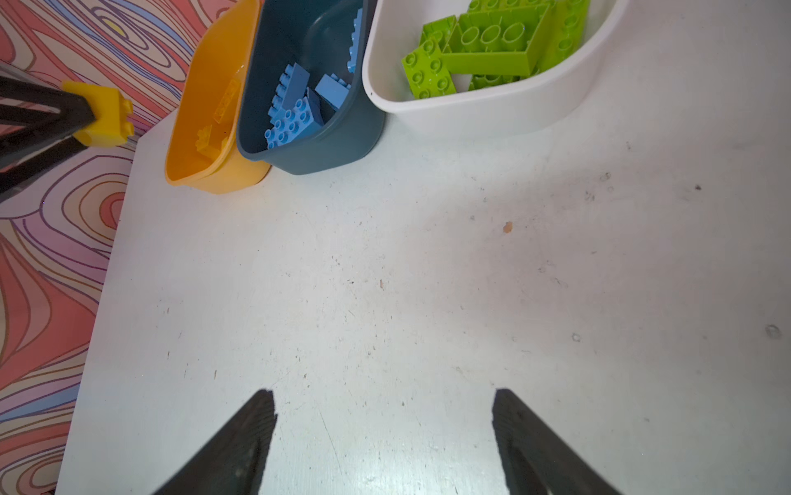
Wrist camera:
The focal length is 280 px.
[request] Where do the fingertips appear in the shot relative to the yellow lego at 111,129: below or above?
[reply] below
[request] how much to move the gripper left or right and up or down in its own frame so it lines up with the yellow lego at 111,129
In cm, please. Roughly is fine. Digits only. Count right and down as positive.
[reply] -19, -7
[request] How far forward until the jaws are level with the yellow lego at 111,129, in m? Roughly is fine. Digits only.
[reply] 0.15
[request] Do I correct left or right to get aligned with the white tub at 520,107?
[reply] right
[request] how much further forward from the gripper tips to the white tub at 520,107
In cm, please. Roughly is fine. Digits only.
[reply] 12
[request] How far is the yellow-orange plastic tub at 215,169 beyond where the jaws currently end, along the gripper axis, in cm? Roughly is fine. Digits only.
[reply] 26
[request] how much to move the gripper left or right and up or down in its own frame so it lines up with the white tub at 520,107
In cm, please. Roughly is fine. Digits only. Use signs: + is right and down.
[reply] 9, -8
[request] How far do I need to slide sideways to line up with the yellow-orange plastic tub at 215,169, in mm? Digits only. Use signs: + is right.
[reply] -182
